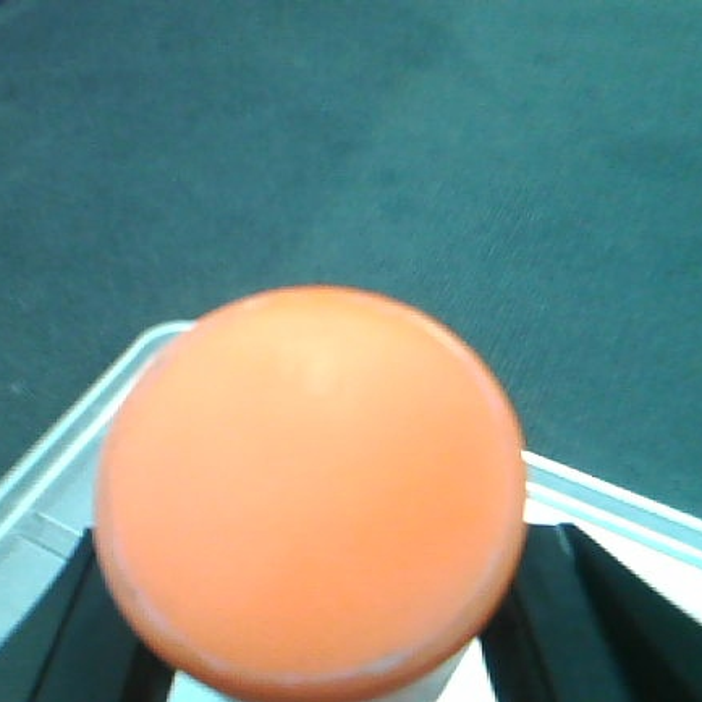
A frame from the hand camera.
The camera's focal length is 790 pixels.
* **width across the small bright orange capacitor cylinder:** 44mm
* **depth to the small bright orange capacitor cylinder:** 74mm
